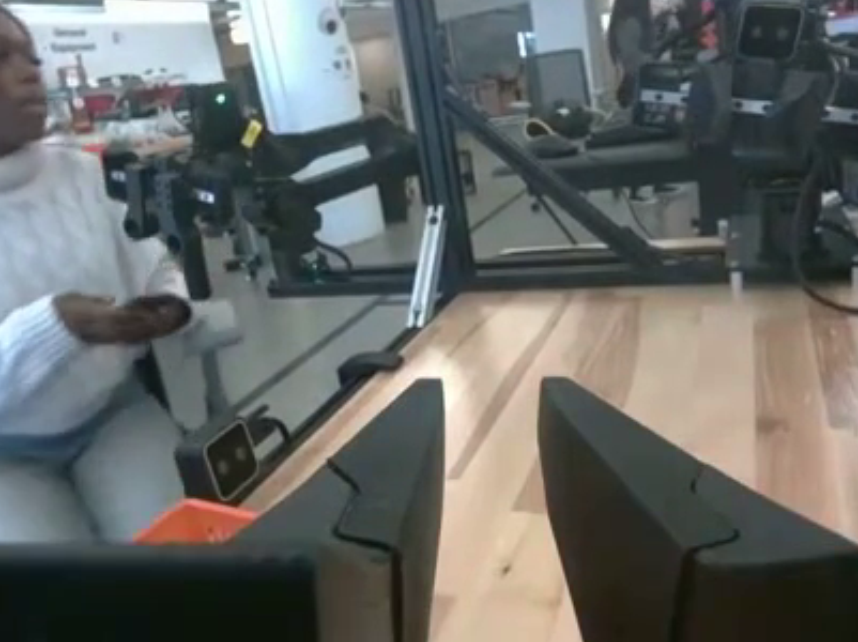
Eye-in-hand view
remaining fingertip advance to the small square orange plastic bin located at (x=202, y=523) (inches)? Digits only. 7.8
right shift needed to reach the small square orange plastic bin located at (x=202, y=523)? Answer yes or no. no
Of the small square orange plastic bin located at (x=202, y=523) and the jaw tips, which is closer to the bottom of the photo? the small square orange plastic bin located at (x=202, y=523)
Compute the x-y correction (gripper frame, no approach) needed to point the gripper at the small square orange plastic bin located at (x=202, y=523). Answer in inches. 5.0 to the left; 7.4 down
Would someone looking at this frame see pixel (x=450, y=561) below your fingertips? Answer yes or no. yes
